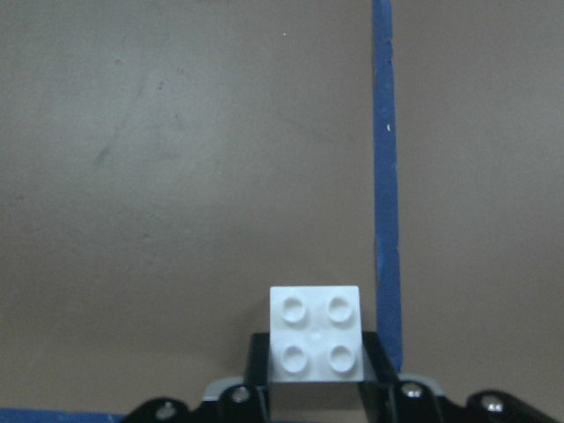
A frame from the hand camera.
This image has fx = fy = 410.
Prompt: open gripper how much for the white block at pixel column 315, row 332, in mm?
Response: The width across the white block at pixel column 315, row 332 works out to 32 millimeters.

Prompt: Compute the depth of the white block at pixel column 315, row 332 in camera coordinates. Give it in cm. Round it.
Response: Looking through the camera, the white block at pixel column 315, row 332 is about 14 centimeters away.

